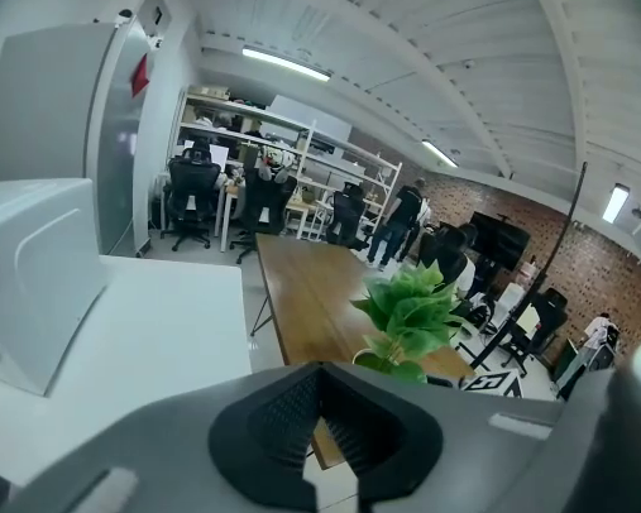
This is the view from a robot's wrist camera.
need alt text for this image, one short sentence Wide-angle view from a gripper of an office with a wooden table, a leafy plant, desks and a brick wall.
what's the real distance the plant at (411, 310) to pixel (226, 224)
Round it. Between the plant at (411, 310) and pixel (226, 224), the distance is 226 cm.
How far back from the lens is the plant at (411, 310)? Round it. The distance from the camera to the plant at (411, 310) is 24 cm.
I'd like the distance from the camera to pixel (277, 207). Round it. The estimated depth of pixel (277, 207) from the camera is 199 cm.
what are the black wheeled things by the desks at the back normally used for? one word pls Sitting
Depth-wise, which is further back, pixel (252, 393) or pixel (226, 224)? Comparing pixel (226, 224) and pixel (252, 393), the more distant object is pixel (226, 224).
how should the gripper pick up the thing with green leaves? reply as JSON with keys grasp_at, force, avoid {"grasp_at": "the pot, below the leaves", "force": "gentle", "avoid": "crushing the leaves or tipping the pot"}
